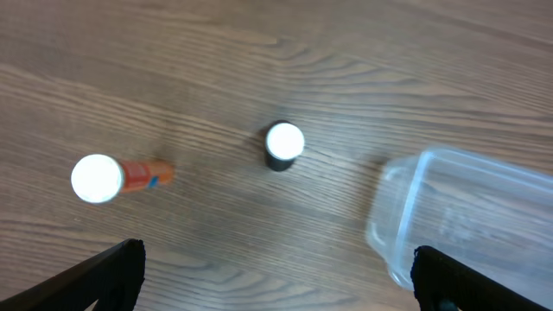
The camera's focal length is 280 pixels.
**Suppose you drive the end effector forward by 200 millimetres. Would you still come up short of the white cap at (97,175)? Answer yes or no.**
no

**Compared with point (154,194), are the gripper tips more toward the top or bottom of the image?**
bottom

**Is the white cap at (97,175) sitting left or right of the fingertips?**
left

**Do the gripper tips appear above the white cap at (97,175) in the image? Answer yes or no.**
no

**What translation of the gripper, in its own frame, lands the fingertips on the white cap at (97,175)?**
127 millimetres left, 26 millimetres down, 99 millimetres forward

